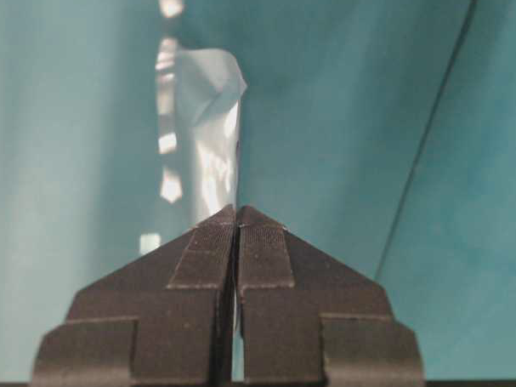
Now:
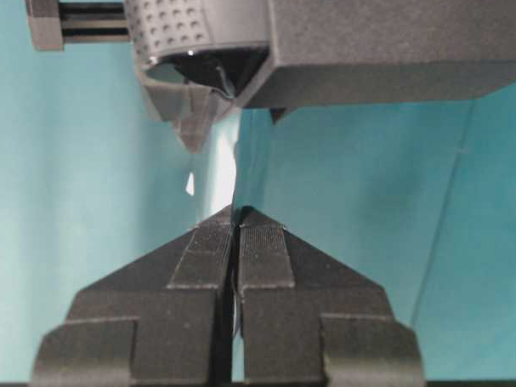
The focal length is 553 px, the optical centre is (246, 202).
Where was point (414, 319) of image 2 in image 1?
hidden
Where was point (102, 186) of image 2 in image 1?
[85, 181]
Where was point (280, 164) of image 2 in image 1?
[264, 172]
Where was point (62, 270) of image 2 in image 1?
[36, 263]
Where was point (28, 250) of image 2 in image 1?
[3, 241]
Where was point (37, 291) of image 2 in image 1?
[8, 284]
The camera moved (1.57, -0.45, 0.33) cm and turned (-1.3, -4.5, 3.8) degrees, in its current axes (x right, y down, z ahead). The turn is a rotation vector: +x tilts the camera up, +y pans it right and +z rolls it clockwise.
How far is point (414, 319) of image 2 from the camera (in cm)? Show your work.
Match in image 1: hidden, so can't triangulate
Depth by eye ≈ 38.8 cm
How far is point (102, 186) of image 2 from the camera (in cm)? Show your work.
Match in image 1: (85, 181)
Lens distortion: small
Without the rotation = (85, 181) rotated by (1.3, 4.5, -3.8) degrees = (130, 178)
Disparity in x = 130 − 102 = 28 px
Pixels from centre = 130 − 246 = -116 px
Depth = (focal length × move right − pixels from centre × move ahead) / disparity = (553 × 1.57 − (-116) × 0.33) / 28 = (868.21 − (-38.28)) / 28 = 906.49 / 28 = 32.4 cm
